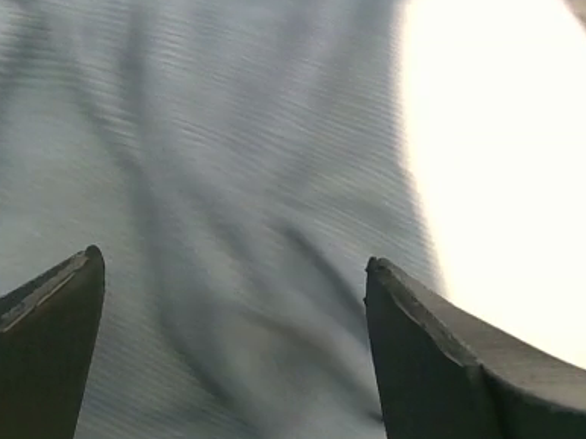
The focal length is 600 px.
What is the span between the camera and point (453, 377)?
0.284ft

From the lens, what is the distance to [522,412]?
6.5 cm

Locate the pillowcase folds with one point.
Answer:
(154, 134)

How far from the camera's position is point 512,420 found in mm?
67

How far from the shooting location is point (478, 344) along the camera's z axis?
0.094 metres

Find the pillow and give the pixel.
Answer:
[524,148]

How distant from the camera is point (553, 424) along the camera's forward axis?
0.058 m

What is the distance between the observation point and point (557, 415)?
5.8 centimetres

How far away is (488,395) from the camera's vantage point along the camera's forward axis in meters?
0.076
